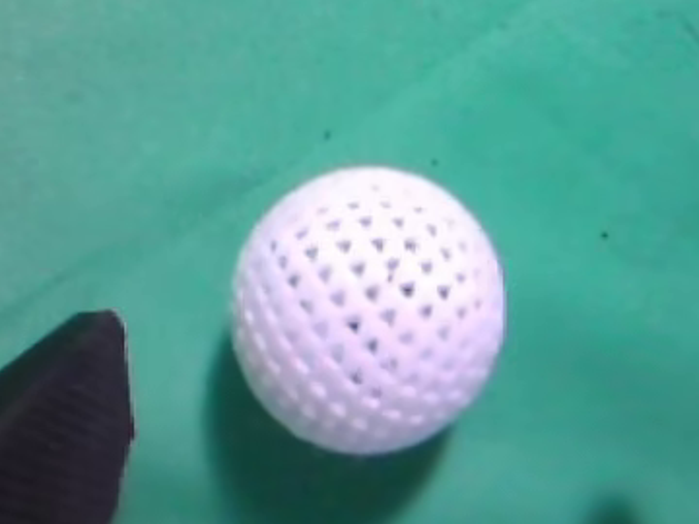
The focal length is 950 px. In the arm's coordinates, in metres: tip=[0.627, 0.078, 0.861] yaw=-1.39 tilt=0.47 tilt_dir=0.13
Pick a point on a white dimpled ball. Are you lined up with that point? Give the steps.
White dimpled ball: at (369, 288)
Where the gripper would land: (436, 382)
Gap right in the image: about -0.009 m
Gap up in the image: about 0.013 m
Image right, in the arm's axes = (cos(yaw), sin(yaw)) = (cos(-1.39), sin(-1.39)) = (0.180, -0.984)
Image up, in the arm's axes = (-sin(yaw), cos(yaw)) = (0.984, 0.180)
Move = gap right * image right + gap up * image up = -0.009 * (0.180, -0.984) + 0.013 * (0.984, 0.180) = (0.011, 0.011) m
New position = tip + move = (0.627, 0.078) + (0.011, 0.011) = (0.638, 0.089) m
Distance to move = sqrt(0.011^2 + 0.011^2) = 0.016 m
Lined up (within 0.02 m)? 0.016 < 0.02, so yes
